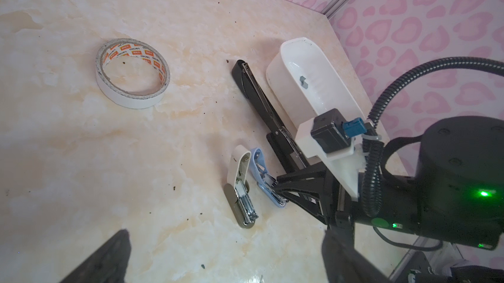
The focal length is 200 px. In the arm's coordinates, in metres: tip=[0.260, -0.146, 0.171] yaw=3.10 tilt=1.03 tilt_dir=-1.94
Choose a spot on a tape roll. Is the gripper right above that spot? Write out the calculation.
Tape roll: at (126, 47)
Going straight down, the gripper lands at: (151, 242)
Gap right in the image ≈ -0.074 m
Gap up in the image ≈ 0.225 m
Image right, in the arm's axes = (cos(yaw), sin(yaw)) = (cos(3.10), sin(3.10)) = (-0.999, 0.042)
Image up, in the arm's axes = (-sin(yaw), cos(yaw)) = (-0.042, -0.999)
Move = gap right × image right + gap up × image up = -0.074 × (-0.999, 0.042) + 0.225 × (-0.042, -0.999) = (0.064, -0.228) m
New position = tip + move = (0.260, -0.146) + (0.064, -0.228) = (0.324, -0.374) m
Length of the move = √(0.064² + (-0.228)²) = 0.237 m
Lined up (within 0.02 m)? 0.237 ≥ 0.02, so no
